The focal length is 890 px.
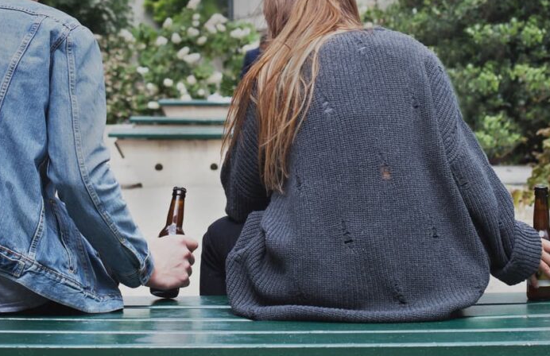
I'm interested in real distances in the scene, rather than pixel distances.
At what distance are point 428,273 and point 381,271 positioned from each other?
13cm

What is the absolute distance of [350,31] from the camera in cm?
262

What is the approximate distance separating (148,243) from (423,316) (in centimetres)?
85

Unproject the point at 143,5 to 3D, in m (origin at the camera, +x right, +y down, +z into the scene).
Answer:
(-2.39, -3.13, 16.12)

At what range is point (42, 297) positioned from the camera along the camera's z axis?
2.50m

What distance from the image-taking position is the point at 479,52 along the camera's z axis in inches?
393

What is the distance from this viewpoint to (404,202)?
2431 mm

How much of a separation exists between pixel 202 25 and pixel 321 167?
34.3 ft

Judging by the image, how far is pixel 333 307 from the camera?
2.45m

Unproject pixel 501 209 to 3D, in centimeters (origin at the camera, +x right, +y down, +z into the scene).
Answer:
(65, 9, 257)

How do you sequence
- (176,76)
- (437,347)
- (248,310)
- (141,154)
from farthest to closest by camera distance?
1. (176,76)
2. (141,154)
3. (248,310)
4. (437,347)

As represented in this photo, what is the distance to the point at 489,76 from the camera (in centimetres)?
943

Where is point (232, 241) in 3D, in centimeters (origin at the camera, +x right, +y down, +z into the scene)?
(-15, 22, 307)

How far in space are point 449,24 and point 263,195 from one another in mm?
7587

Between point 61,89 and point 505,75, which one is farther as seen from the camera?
point 505,75

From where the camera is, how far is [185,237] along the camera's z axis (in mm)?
2764

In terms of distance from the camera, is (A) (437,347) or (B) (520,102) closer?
(A) (437,347)

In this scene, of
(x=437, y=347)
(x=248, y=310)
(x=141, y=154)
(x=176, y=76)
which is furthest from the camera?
(x=176, y=76)

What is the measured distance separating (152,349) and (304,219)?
0.61 m

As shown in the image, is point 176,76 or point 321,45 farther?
point 176,76

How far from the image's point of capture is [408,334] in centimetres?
220

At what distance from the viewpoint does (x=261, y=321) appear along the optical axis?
2442mm

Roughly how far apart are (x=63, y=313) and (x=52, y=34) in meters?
0.78
